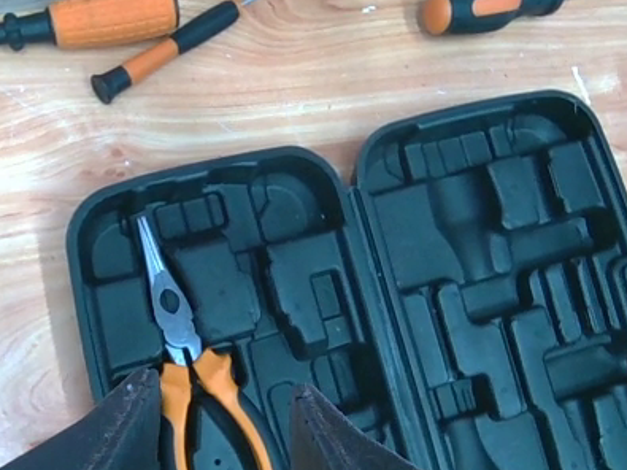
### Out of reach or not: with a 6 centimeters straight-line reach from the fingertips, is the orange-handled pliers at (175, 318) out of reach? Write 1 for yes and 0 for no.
1

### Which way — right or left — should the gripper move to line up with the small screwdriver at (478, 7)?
Right.

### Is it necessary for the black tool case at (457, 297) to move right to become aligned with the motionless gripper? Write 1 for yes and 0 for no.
0

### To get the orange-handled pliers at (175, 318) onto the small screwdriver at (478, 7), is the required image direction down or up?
Up.

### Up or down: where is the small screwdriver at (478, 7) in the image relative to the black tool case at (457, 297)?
Up.

